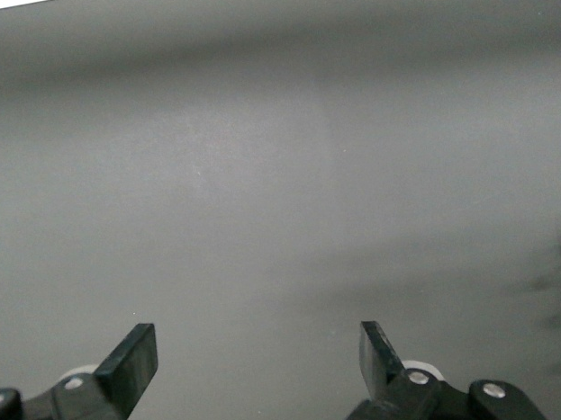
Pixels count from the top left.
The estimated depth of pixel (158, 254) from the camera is 22.1in.
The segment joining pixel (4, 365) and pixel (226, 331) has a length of 14.8in.
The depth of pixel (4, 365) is 22.7in.
